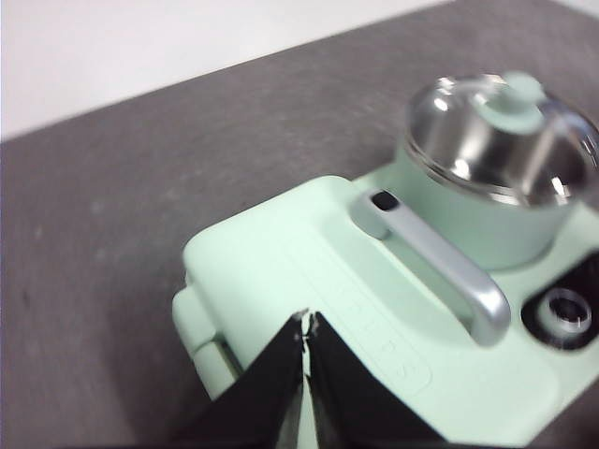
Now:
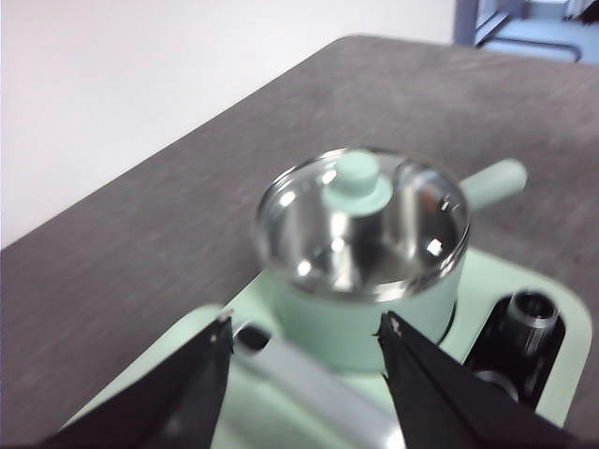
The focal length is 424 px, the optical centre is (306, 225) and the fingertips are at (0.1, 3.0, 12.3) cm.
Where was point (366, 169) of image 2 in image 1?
[529, 90]
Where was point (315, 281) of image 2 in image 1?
[449, 170]
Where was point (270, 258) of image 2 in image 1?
[412, 145]
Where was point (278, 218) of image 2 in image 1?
[428, 116]
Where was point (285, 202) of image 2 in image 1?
[439, 104]
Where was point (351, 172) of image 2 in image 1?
[515, 88]
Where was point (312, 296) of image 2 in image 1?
[443, 180]
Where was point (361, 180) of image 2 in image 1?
[519, 99]
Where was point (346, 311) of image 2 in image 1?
[470, 200]
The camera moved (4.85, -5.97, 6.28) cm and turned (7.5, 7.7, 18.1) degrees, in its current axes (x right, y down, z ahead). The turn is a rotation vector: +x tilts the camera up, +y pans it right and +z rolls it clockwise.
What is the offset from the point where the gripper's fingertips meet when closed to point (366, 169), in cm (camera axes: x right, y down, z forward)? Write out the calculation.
In image 1: (529, 90)
Lens distortion: small
Without the rotation = (529, 90) rotated by (-7.5, -7.7, -18.1) degrees = (416, 106)
Disparity in y = 106 - 169 = -63 px
Pixels from centre = 106 - 225 = -119 px
Depth = (focal length * move down - pixels from centre * move ahead) / disparity = (424 * (-5.97) - (-119) * 6.28) / (-63) = (-2531.28 - (-747.32)) / (-63) = -1783.96 / (-63) = 28.3 cm
Right of the camera = (x - centre x) * depth / focal length = (366 - 306) * 28.3 / 424 = 4.0 cm
Down from the camera = (y - centre y) * depth / focal length = (169 - 225) * 28.3 / 424 = -3.7 cm
Offset = (right, down, depth) - fingertips = (4.0, -3.7, 28.3) - (0.1, 3.0, 12.3) = (3.9, -6.7, 16.0) cm
Between the fingers? no
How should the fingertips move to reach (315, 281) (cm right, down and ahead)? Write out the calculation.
In image 1: (449, 170)
Lens distortion: small
Without the rotation = (449, 170) rotated by (-7.5, -7.7, -18.1) degrees = (373, 195)
Disparity in y = 195 - 281 = -86 px
Pixels from centre = 195 - 225 = -30 px
Depth = (focal length * move down - pixels from centre * move ahead) / disparity = (424 * (-5.97) - (-30) * 6.28) / (-86) = (-2531.28 - (-188.4)) / (-86) = -2342.88 / (-86) = 27.2 cm
Right of the camera = (x - centre x) * depth / focal length = (315 - 306) * 27.2 / 424 = 0.6 cm
Down from the camera = (y - centre y) * depth / focal length = (281 - 225) * 27.2 / 424 = 3.6 cm
Offset = (right, down, depth) - fingertips = (0.6, 3.6, 27.2) - (0.1, 3.0, 12.3) = (0.5, 0.6, 14.9) cm
Between the fingers? no
